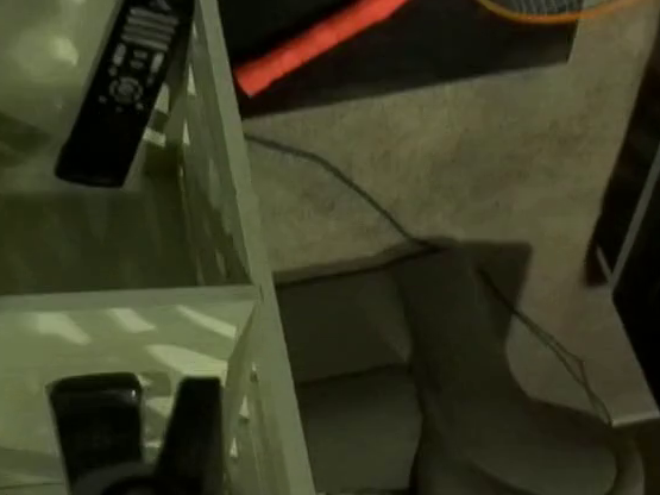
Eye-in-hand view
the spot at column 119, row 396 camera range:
500 millimeters.
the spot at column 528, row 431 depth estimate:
1536 millimeters.
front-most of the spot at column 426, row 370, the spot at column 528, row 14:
The spot at column 528, row 14.
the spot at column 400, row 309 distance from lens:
1754 millimeters.
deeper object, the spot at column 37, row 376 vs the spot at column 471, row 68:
The spot at column 471, row 68.
